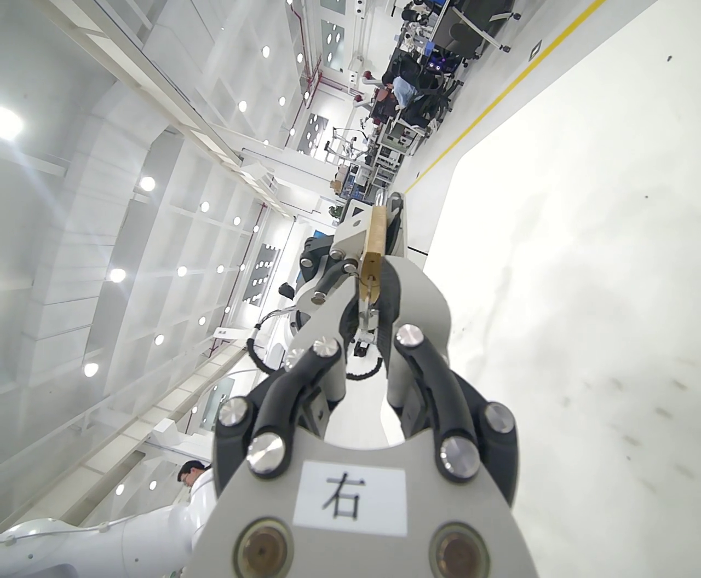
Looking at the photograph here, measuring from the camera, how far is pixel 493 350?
28.6 cm

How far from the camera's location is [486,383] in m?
0.28

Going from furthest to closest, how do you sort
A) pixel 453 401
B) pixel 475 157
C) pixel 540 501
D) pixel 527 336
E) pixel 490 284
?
pixel 475 157 > pixel 490 284 > pixel 527 336 > pixel 540 501 > pixel 453 401

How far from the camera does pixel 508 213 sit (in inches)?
13.24

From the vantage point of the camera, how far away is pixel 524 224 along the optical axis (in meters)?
0.30

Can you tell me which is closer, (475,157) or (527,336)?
(527,336)

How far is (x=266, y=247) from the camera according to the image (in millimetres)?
6381

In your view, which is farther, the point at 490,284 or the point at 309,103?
the point at 309,103

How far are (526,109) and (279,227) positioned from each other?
6518 mm

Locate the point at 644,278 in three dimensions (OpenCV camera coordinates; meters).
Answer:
(0.187, 0.004, 0.161)

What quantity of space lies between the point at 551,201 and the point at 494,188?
0.434 ft

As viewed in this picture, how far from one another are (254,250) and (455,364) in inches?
258.90

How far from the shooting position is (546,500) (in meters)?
0.17

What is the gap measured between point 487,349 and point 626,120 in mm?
248

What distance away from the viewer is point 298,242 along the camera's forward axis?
6478mm

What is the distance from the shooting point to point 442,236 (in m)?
0.54

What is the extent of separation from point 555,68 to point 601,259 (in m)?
2.02

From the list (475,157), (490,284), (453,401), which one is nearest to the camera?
(453,401)

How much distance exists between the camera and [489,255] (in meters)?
0.35

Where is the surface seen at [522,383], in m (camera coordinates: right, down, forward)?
(0.150, 0.102, 0.233)

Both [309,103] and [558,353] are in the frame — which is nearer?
[558,353]

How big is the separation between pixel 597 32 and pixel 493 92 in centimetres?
121.6

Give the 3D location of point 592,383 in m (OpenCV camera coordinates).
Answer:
(0.163, 0.078, 0.173)
